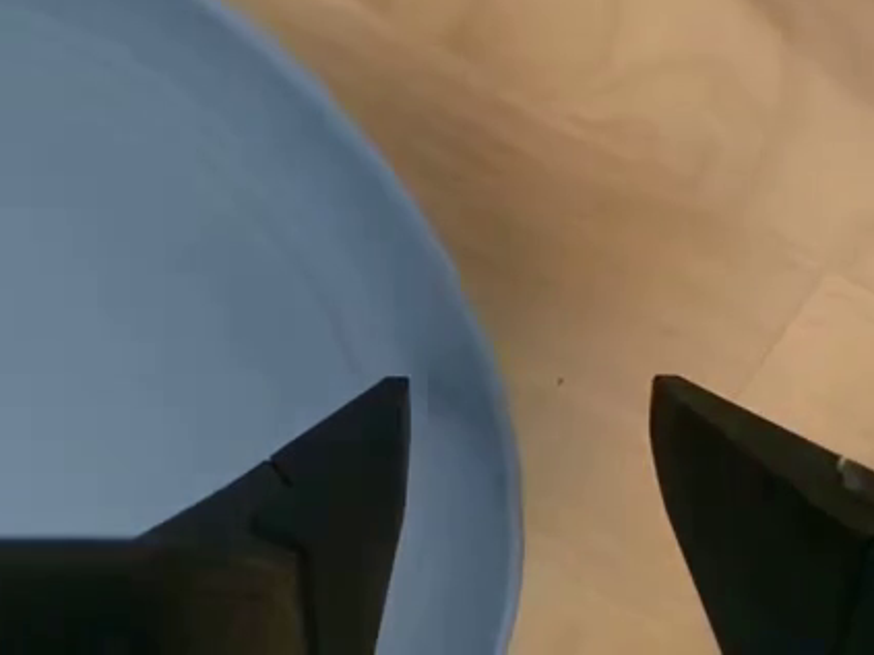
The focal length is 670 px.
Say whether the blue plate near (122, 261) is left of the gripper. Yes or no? yes
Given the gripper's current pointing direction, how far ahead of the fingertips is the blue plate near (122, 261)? 0.020 m
